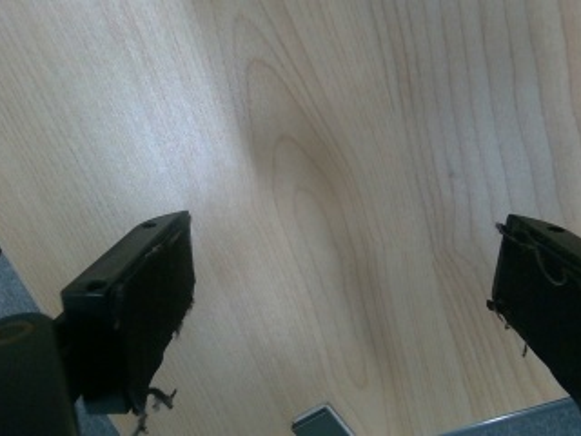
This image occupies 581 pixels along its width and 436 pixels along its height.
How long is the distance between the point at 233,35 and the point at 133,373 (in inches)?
4.59

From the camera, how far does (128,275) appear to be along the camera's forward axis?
7.0cm

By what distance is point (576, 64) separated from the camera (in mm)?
144

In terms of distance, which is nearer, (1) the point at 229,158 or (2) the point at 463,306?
(1) the point at 229,158

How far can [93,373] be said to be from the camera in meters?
0.069

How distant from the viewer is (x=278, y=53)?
0.143m

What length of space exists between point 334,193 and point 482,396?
130mm

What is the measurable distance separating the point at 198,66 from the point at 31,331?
0.109m

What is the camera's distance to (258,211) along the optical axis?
0.530 feet

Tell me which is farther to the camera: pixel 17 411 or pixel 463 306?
pixel 463 306

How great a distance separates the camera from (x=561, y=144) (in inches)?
6.04

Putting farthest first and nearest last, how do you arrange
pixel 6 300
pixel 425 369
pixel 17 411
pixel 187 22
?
pixel 6 300 > pixel 425 369 > pixel 187 22 > pixel 17 411

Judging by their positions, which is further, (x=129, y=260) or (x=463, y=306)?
(x=463, y=306)

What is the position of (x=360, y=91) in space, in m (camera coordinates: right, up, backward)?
(0.026, 0.047, -0.147)

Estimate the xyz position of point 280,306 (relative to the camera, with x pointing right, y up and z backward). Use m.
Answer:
(-0.004, -0.039, -0.175)

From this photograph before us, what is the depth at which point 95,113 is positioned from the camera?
0.490ft

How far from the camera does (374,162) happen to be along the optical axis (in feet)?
0.510

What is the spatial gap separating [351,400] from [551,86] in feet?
0.533

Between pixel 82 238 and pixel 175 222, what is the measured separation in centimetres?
9.1

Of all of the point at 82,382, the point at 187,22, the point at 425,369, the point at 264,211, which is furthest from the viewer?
the point at 425,369

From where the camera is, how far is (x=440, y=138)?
15.3 centimetres

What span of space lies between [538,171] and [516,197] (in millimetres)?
13

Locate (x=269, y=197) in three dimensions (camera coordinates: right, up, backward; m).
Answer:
(-0.008, 0.008, -0.160)
